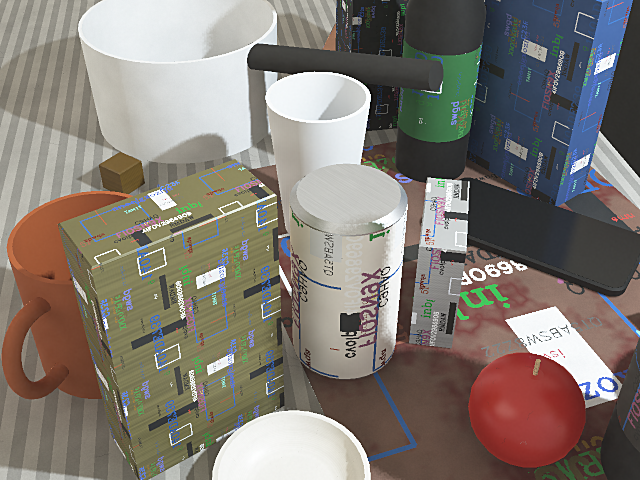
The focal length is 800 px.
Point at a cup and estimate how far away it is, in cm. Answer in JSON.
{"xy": [310, 137], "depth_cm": 53.2}
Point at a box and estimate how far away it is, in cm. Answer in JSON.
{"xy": [181, 312], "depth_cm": 38.8}
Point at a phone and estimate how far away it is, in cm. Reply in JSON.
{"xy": [551, 238], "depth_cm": 59.6}
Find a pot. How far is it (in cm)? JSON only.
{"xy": [207, 89], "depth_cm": 64.8}
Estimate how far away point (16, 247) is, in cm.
46.2
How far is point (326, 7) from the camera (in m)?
0.950
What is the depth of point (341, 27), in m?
0.706
